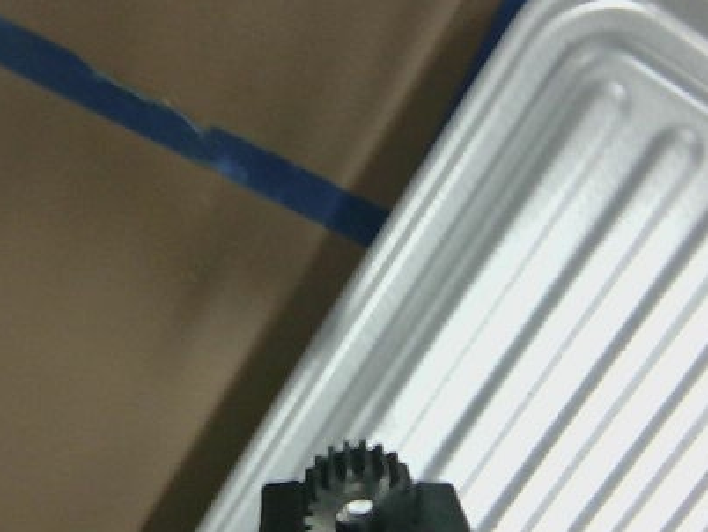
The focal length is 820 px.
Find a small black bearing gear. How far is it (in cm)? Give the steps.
Position in the image: (358, 487)
Edge pixels: (307, 510), (412, 503)
Span in pixels = sqrt((412 - 307)^2 + (510 - 503)^2) = 105 px
Physical span: about 1.9 cm
Depth = focal length * physical span / span in pixels = 820 * 1.9 / 105 = 14.8 cm
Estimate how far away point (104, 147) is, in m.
0.187
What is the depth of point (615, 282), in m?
0.191
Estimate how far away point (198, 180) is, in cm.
18.8
